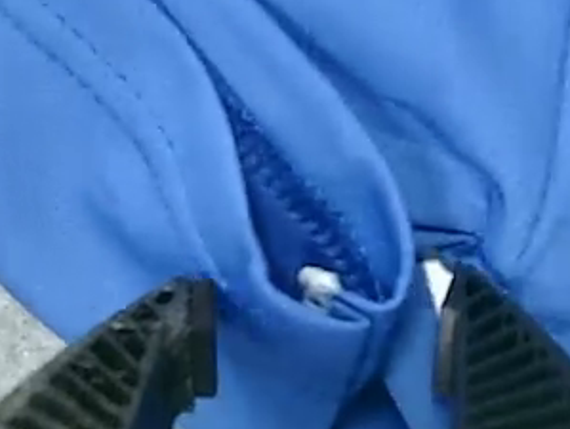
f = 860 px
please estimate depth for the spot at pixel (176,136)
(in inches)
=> About 5.7 inches.
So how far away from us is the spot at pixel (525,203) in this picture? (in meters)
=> About 0.140 meters.
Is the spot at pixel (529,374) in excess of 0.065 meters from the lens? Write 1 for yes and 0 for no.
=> 1
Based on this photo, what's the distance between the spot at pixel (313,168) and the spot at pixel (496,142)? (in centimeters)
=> About 3.0 centimeters.
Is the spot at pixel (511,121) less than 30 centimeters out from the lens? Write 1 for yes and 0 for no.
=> 1
